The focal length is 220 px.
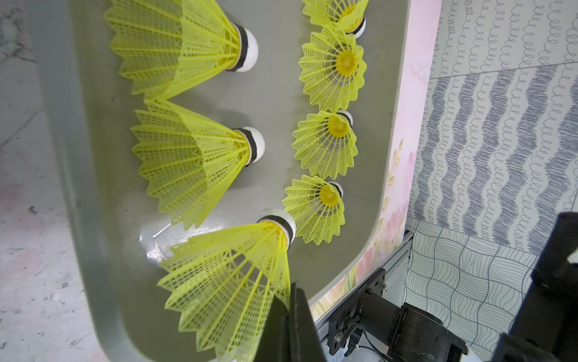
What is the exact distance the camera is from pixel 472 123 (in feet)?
1.667

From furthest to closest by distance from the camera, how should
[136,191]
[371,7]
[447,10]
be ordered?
1. [447,10]
2. [371,7]
3. [136,191]

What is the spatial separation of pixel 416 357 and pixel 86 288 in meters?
0.394

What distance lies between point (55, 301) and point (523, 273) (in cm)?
74.3

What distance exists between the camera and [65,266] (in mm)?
118

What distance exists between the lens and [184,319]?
10.7cm

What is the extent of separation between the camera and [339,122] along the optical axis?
20.6 cm

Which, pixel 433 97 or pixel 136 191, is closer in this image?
pixel 136 191

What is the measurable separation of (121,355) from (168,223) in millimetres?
73

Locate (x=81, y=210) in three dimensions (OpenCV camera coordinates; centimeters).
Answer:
(-6.8, 0.9, 7.1)

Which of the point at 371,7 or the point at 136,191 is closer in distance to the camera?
the point at 136,191

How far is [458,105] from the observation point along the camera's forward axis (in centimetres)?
52.2

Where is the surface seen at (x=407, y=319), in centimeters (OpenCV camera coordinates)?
(18.3, 20.0, 33.7)

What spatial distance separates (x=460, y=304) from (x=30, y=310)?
0.774 metres

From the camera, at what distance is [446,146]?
1.802 ft

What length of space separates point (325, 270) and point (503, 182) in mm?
522

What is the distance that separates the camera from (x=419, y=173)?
60.2 cm

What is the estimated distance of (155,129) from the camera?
125 mm

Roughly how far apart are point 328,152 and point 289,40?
0.336 ft

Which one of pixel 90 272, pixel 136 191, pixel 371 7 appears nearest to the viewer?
pixel 90 272

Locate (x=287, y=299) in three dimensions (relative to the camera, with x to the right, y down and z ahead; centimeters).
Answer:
(-0.1, 4.4, 8.6)

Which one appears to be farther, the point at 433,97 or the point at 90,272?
the point at 433,97

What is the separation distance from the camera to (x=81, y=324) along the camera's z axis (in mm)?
127
